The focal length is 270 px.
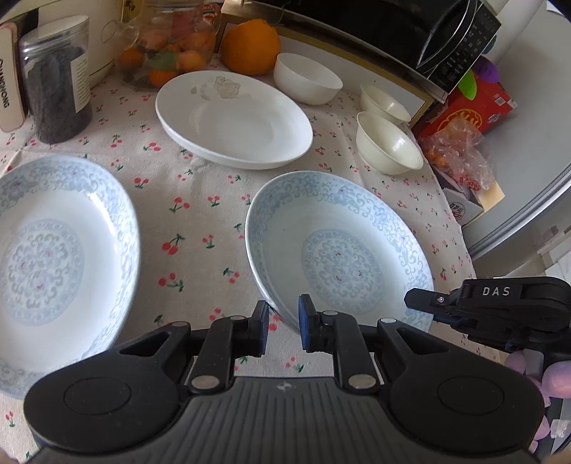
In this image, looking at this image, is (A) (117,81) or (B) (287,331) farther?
(A) (117,81)

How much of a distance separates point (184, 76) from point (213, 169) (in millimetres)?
137

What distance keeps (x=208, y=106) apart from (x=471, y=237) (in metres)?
0.889

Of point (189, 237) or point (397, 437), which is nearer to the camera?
point (397, 437)

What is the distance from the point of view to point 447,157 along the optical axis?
0.612m

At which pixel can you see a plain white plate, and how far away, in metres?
[232,118], 0.285 metres

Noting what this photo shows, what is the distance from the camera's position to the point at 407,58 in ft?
1.238

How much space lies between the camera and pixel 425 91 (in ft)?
1.614

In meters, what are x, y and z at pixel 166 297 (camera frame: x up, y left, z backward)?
(-0.037, 0.079, -0.165)

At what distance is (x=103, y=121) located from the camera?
0.216 m

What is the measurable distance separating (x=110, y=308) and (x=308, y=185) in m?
0.188

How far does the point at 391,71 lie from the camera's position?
1.505 ft

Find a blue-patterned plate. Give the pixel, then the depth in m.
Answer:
(339,257), 0.227 m

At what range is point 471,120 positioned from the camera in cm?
60.1

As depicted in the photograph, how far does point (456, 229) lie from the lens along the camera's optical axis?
35.6cm

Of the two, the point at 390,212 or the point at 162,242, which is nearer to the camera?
the point at 162,242

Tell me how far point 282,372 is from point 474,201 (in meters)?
0.822

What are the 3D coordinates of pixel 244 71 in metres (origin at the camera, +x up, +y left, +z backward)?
(0.266, 0.060, -0.347)

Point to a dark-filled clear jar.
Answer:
[57,82]

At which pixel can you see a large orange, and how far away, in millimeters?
(251, 44), 308 millimeters

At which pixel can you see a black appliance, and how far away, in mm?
[410,32], 330 mm

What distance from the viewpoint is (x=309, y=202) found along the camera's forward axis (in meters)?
0.239
